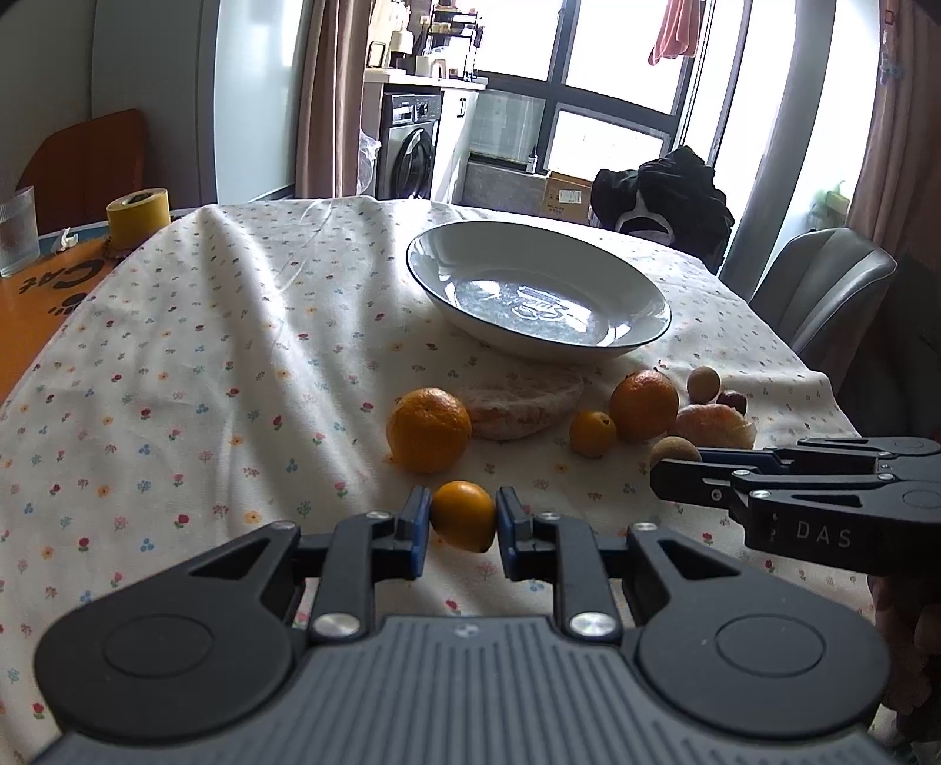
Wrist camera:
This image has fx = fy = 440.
After rotating the image 180 degrees, does the yellow tape roll at 135,216 appear to the left of the small orange fruit at 429,426?
A) no
B) yes

A) no

From the camera's view, the space between the small orange fruit at 429,426 and the yellow tape roll at 135,216 lies on which side of the yellow tape roll at 135,216, left or right?
A) right
B) left

A) right

Which of the small orange fruit at 429,426 or the yellow tape roll at 135,216 could a straight wire from the camera reach using the shorter length?
A) the small orange fruit
B) the yellow tape roll

A) the small orange fruit

After turning the picture upside down, would the small orange fruit at 429,426 end up nearer the bottom edge than the yellow tape roll at 135,216?
A) yes
B) no

B) no

